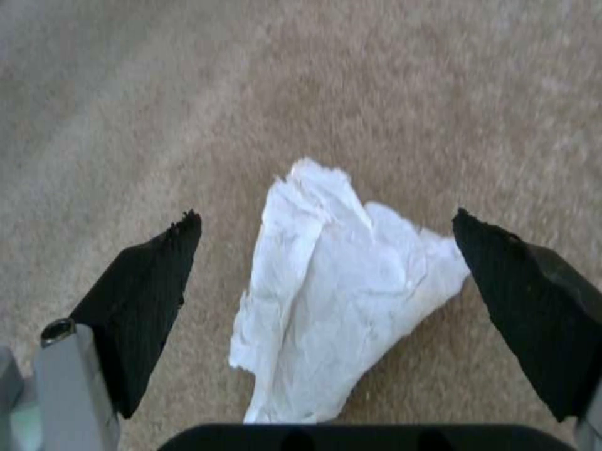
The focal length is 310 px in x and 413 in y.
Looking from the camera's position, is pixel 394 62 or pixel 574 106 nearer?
pixel 574 106

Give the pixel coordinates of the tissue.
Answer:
(338,301)

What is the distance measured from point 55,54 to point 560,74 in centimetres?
41.7

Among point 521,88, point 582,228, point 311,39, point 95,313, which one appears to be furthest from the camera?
point 311,39

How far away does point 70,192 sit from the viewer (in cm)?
23.6

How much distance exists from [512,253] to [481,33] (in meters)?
0.157

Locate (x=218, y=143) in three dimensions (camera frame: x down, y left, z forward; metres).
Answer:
(-0.046, 0.061, 0.221)

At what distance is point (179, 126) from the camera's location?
23.6 cm

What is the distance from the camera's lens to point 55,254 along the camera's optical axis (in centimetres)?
21.9

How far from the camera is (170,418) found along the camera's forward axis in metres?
0.162

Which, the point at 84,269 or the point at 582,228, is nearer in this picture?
the point at 582,228

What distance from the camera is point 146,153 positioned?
23.3 centimetres

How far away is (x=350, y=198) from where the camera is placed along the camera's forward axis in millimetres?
166

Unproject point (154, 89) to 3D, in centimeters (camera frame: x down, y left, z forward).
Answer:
(-8.8, 12.5, 25.6)

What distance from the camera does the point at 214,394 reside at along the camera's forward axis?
161 millimetres

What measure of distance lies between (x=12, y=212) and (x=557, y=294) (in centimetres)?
33.9

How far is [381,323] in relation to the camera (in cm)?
14.2

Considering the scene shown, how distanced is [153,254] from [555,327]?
11.1 centimetres
